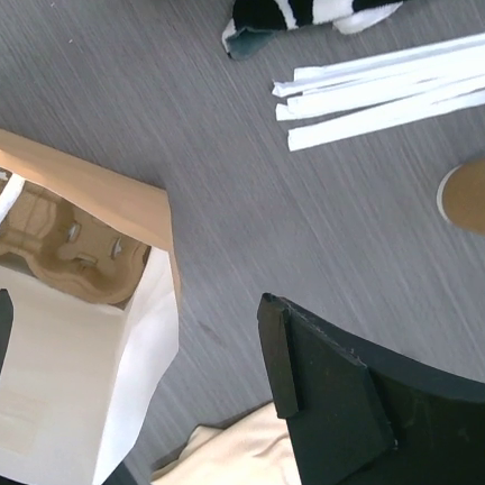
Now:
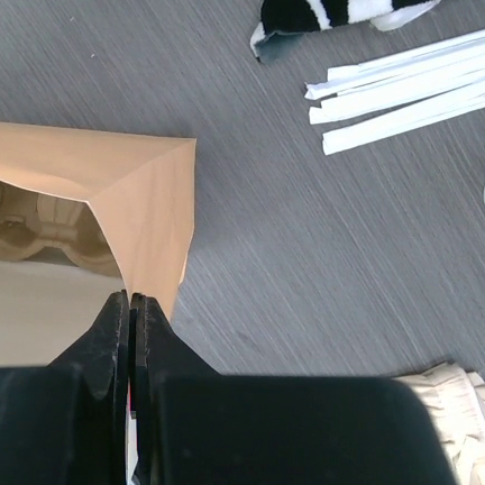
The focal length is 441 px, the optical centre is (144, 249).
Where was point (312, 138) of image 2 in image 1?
[278, 134]
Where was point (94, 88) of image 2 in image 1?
[70, 72]
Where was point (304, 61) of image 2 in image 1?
[273, 61]
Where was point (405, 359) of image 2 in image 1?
hidden
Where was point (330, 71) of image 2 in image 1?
[296, 71]
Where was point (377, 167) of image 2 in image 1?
[339, 166]
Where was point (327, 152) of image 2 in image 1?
[291, 148]
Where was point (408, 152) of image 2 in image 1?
[367, 153]
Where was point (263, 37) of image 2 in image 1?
[234, 32]
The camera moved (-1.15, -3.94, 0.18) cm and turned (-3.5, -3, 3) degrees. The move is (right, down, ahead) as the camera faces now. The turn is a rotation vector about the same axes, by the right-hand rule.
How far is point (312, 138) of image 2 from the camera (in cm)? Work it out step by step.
In image 1: (278, 134)
Lens distortion: small
Corrected for the turn = (278, 134) rotated by (3.5, 3, -3) degrees = (299, 95)
Shift in y = 95 - 138 = -43 px
Pixels from centre = 95 - 249 = -154 px
Depth = (focal length × move down - pixels from centre × move ahead) / shift = (441 × (-3.94) - (-154) × 0.18) / (-43) = (-1737.54 - (-27.72)) / (-43) = -1709.82 / (-43) = 39.8 cm
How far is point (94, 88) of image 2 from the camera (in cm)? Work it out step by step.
In image 1: (70, 72)
Lens distortion: small
Corrected for the turn = (70, 72) rotated by (3.5, 3, -3) degrees = (82, 45)
Shift in y = 45 - 88 = -43 px
Pixels from centre = 45 - 249 = -204 px
Depth = (focal length × move down - pixels from centre × move ahead) / shift = (441 × (-3.94) - (-204) × 0.18) / (-43) = (-1737.54 - (-36.72)) / (-43) = -1700.82 / (-43) = 39.6 cm
